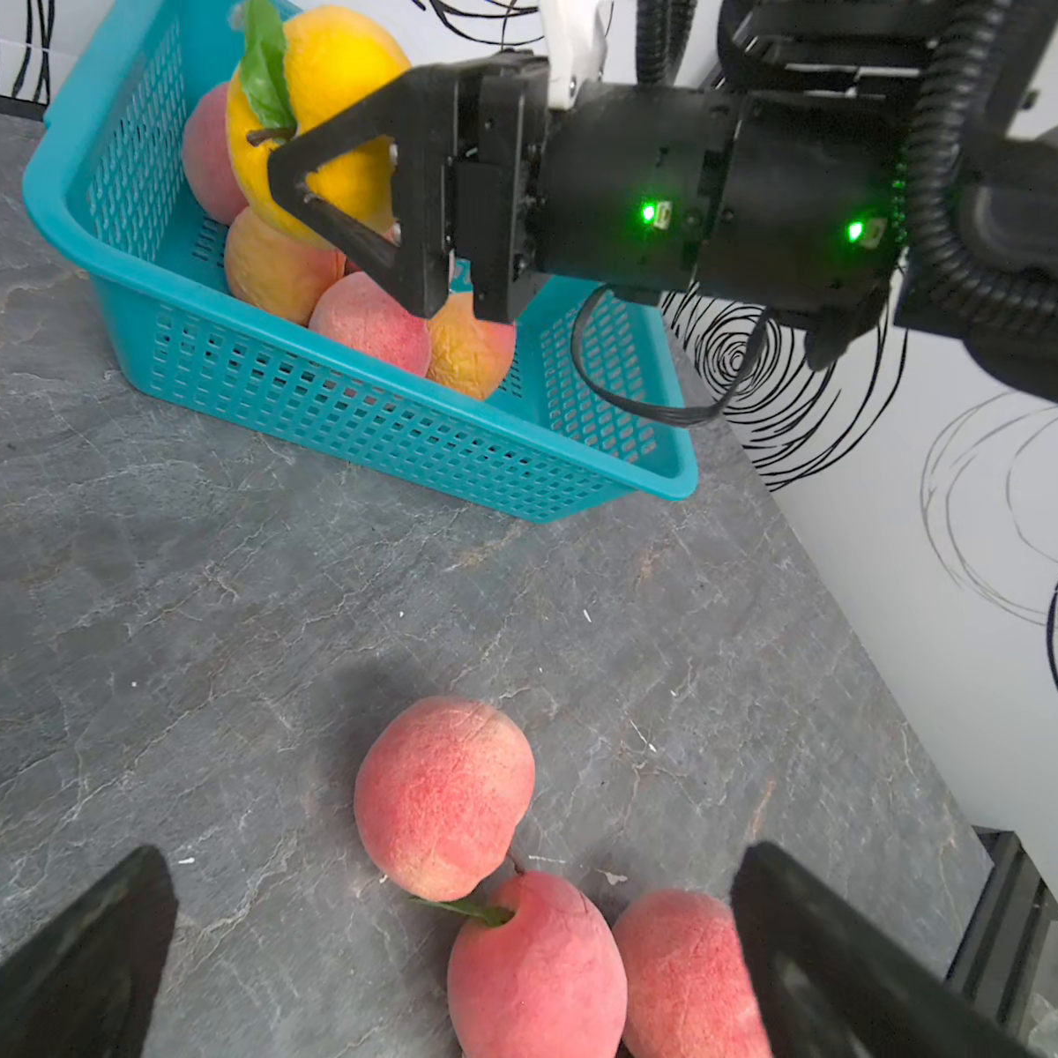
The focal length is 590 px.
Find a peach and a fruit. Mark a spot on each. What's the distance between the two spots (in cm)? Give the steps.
Peach: pixel (283, 273), depth ≈ 33.9 cm
Fruit: pixel (448, 765), depth ≈ 23.9 cm
Offset in the image plane ≈ 24.7 cm
Depth offset = 33.9 - 23.9 = 10.0 cm
Straight-line distance = √(offset in the image plane² + depth offset²) = √(24.7² + 10.0²) = 26.6 cm
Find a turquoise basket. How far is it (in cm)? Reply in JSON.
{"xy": [541, 453], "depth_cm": 32.3}
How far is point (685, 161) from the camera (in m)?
0.178
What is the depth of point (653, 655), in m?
0.432
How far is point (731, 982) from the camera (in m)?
0.260
